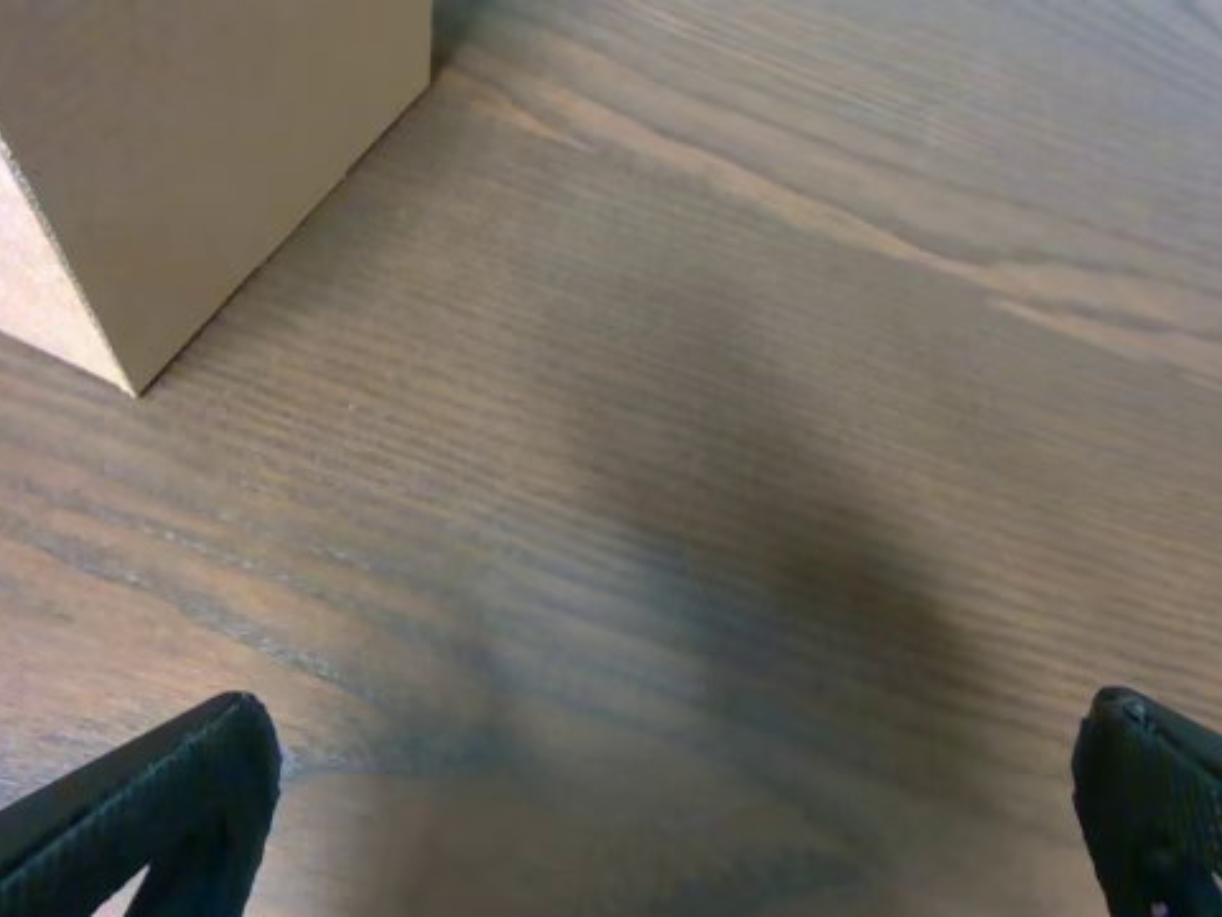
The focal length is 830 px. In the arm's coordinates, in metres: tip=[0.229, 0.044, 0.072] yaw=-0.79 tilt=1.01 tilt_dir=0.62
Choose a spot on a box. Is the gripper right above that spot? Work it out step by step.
Box: at (110, 141)
Where the gripper would land: (563, 846)
Error right in the image ~ -0.096 m
Error up in the image ~ 0.101 m
Image right, in the arm's axes = (cos(yaw), sin(yaw)) = (cos(-0.79), sin(-0.79)) = (0.704, -0.710)
Image up, in the arm's axes = (-sin(yaw), cos(yaw)) = (0.710, 0.704)
Move = error right * image right + error up * image up = -0.096 * (0.704, -0.710) + 0.101 * (0.710, 0.704) = (0.004, 0.139) m
Target = tip + move = (0.229, 0.044) + (0.004, 0.139) = (0.233, 0.183) m
Length of the move = sqrt(0.004**2 + 0.139**2) = 0.139 m
Lined up (within 0.02 m)? 0.139 >= 0.02, so no
